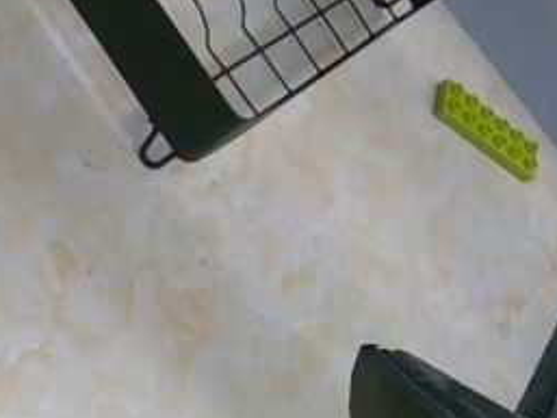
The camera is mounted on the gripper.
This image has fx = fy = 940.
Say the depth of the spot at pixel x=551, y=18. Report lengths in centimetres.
It's about 81.6 centimetres away.
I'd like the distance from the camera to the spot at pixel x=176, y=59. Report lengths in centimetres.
Close to 46.8 centimetres.
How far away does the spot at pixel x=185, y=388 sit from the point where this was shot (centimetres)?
47.9 centimetres, roughly.
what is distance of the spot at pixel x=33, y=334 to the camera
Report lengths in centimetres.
Maybe 43.3 centimetres.
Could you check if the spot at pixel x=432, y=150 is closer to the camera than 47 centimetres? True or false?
False
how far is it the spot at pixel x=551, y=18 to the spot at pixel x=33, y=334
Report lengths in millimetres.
Somewhere around 547 millimetres.
